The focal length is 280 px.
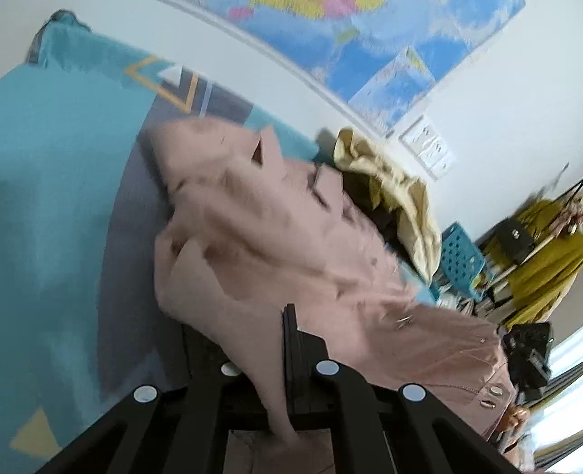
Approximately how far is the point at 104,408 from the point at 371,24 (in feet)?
2.011

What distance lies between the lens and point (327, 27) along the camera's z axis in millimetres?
381

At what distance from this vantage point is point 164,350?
16.5 centimetres

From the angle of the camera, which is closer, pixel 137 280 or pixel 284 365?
pixel 284 365

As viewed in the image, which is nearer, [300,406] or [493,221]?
[300,406]

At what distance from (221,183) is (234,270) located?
0.085 meters

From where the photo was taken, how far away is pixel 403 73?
469 mm

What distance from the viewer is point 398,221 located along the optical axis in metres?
0.556

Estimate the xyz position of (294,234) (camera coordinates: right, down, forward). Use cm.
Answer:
(0.3, -0.2, 26.0)

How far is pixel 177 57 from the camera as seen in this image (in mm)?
362

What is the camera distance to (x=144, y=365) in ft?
0.486

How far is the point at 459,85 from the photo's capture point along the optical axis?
50.3cm

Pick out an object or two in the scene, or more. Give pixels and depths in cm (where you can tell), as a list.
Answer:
- teal plastic chair (461, 259): 90.1 cm
- mustard garment (548, 259)
- dusty pink jacket (276, 227): 25.0 cm

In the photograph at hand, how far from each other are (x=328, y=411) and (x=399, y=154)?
2.218 ft

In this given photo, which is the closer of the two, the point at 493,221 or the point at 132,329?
the point at 132,329

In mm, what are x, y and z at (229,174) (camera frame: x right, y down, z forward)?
(-58, -59, 254)

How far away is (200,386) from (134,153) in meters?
0.267

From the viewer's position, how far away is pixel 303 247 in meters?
0.261
